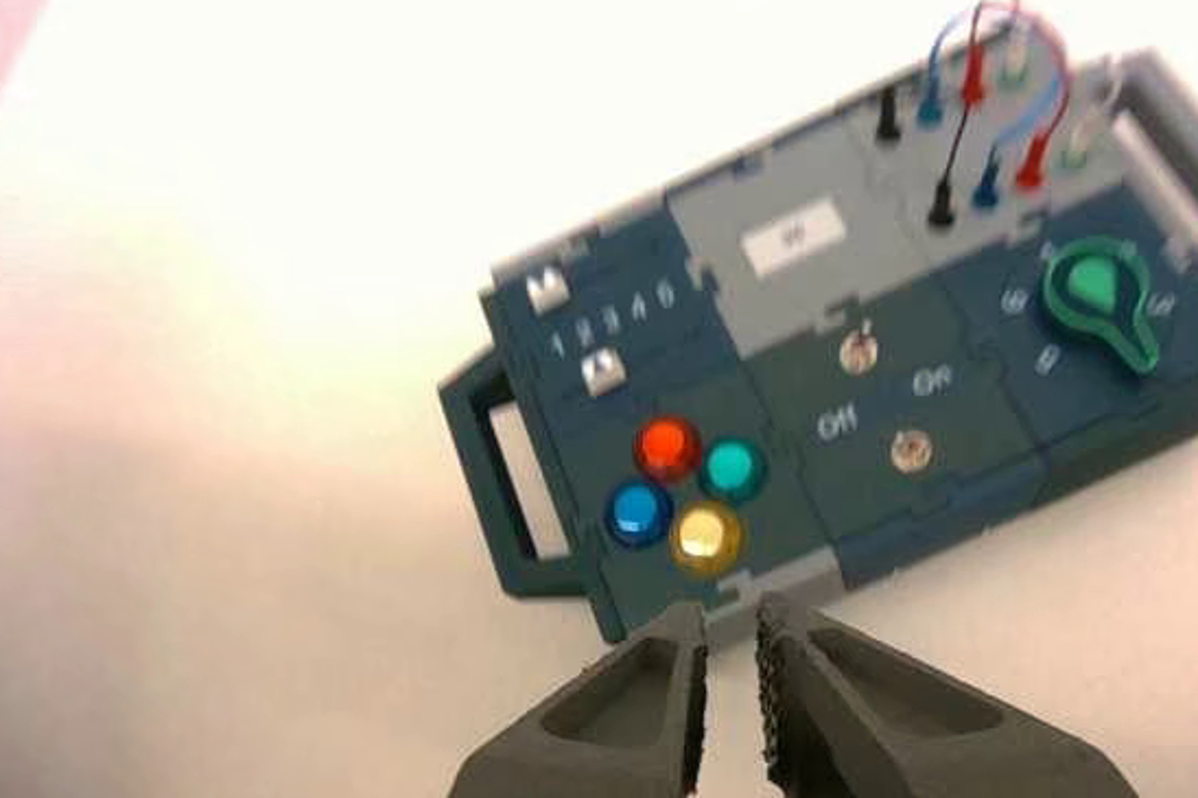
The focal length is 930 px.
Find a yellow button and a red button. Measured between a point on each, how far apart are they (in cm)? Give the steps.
Yellow button: at (707, 530), depth ≈ 41.1 cm
Red button: at (667, 444), depth ≈ 42.8 cm
Difference in the image plane ≈ 4.2 cm
Depth difference = 42.8 − 41.1 = 1.7 cm
Distance = √(difference in the image plane² + depth difference²) = √(4.2² + 1.7²) = 4.5 cm
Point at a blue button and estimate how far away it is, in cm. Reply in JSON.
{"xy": [641, 503], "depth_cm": 42.2}
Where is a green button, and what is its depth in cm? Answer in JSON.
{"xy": [733, 475], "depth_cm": 41.7}
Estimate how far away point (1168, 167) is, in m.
0.437
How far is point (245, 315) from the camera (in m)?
0.624
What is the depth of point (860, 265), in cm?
44.7
